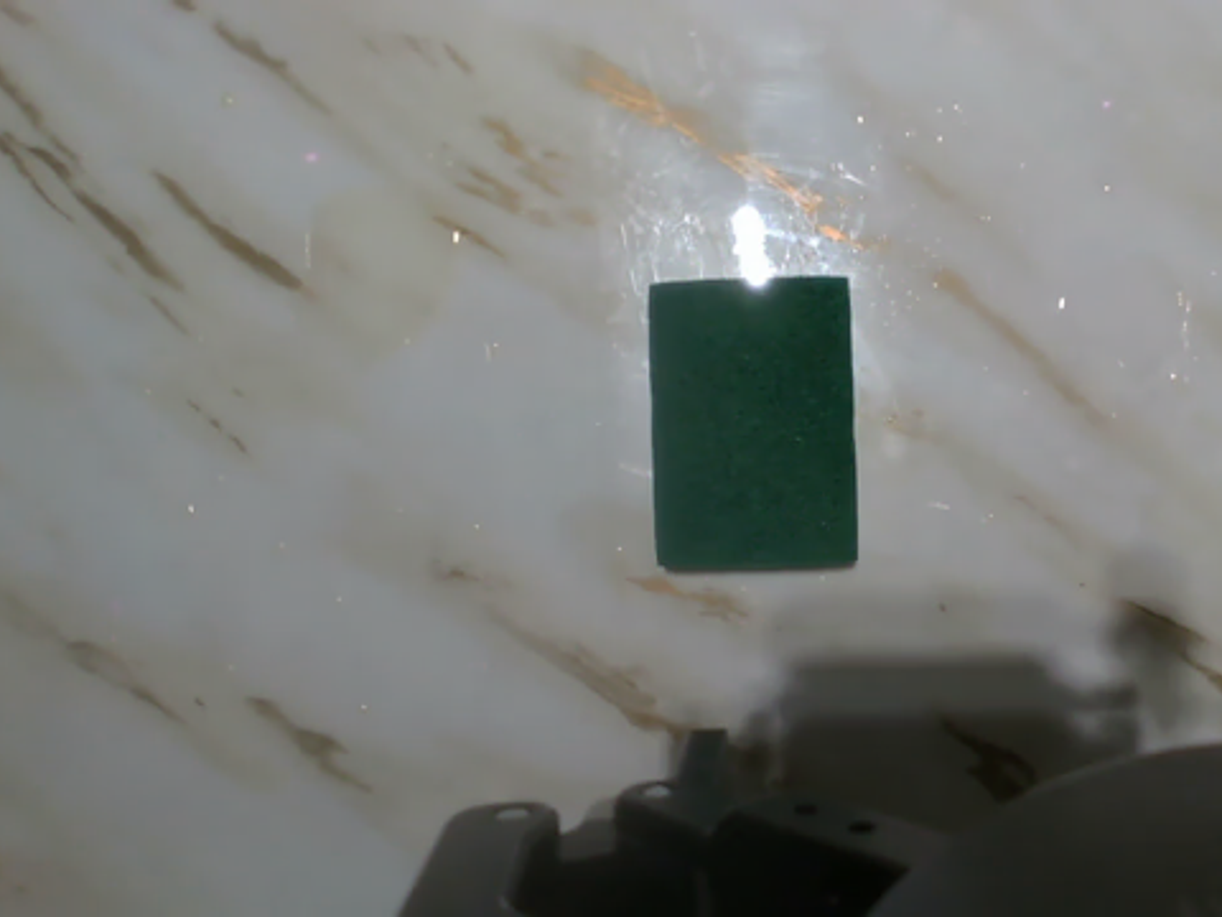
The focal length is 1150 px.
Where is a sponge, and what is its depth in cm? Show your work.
Position in the image: (749, 342)
Opposite edges: (748, 284), (757, 569)
Size in pixels = √((757 − 748)² + (569 − 284)²) = 285 px
Physical size ≈ 9.8 cm
Depth = focal length × physical size / size in pixels = 1150 × 9.8 / 285 = 39.5 cm
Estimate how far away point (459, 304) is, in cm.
42.5
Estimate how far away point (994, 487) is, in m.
0.43
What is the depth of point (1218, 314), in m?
0.42
